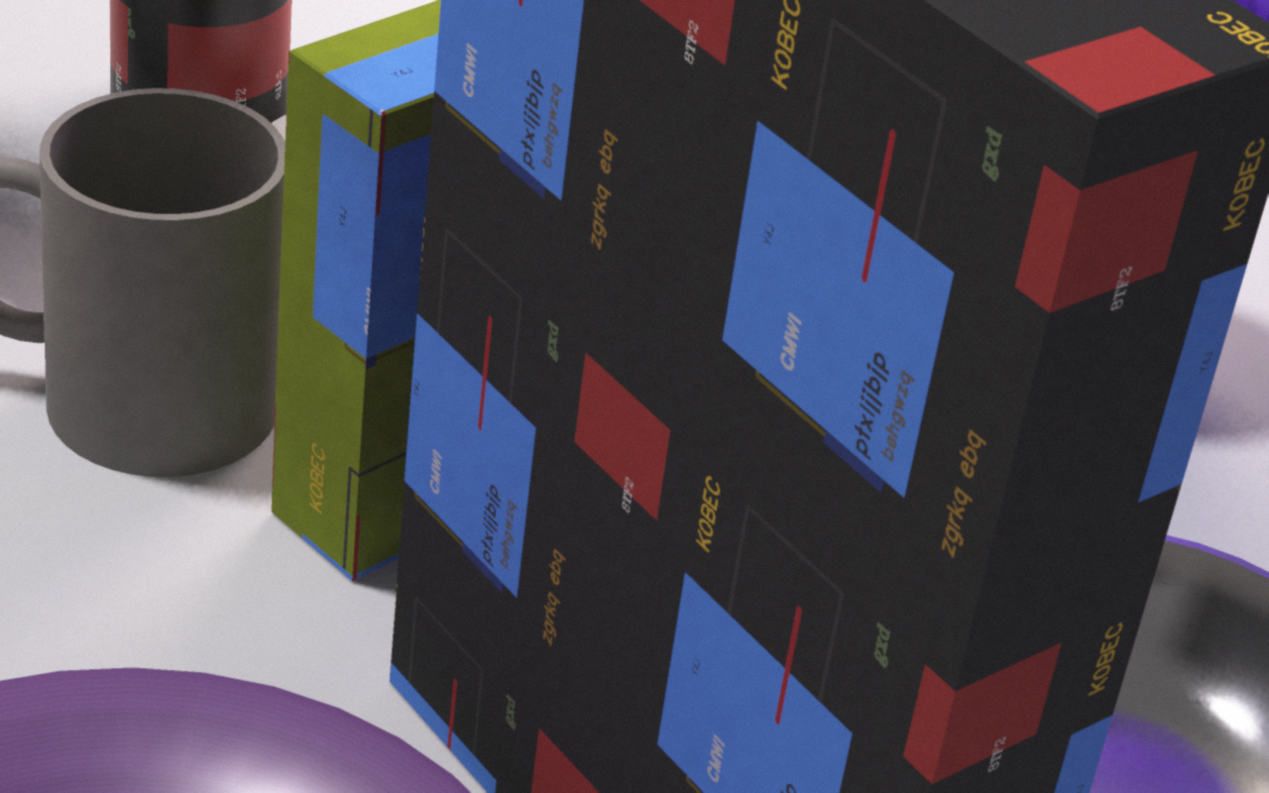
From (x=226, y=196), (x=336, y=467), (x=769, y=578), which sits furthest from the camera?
(x=226, y=196)

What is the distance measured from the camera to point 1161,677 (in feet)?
2.660

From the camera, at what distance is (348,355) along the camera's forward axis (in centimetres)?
77.3

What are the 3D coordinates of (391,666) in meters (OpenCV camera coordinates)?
(-0.071, 0.078, 0.780)

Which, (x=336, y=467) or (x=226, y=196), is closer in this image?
(x=336, y=467)

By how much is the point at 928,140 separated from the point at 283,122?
47.9 centimetres

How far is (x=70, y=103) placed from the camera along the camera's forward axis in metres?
1.017

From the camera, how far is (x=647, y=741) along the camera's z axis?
67.1cm

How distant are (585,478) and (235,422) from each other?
0.221 meters

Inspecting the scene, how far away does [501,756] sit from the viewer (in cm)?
73.9

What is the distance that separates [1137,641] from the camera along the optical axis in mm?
814

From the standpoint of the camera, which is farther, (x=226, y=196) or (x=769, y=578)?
(x=226, y=196)

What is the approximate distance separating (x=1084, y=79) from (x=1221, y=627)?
0.361 meters

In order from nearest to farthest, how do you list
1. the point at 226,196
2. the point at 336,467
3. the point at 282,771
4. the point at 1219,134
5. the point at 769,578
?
1. the point at 1219,134
2. the point at 769,578
3. the point at 282,771
4. the point at 336,467
5. the point at 226,196

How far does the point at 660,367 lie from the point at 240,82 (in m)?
0.404

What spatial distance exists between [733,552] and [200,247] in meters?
0.252

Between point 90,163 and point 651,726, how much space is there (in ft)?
0.970

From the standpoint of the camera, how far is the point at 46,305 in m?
0.836

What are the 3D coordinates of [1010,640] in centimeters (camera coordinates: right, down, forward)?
(7.9, 5.1, 56.3)

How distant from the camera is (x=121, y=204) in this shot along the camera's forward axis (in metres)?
0.865

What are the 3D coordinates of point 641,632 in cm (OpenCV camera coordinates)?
(0.2, 5.8, 65.8)

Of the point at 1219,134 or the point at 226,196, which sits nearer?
the point at 1219,134

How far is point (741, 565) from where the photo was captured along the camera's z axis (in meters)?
0.613
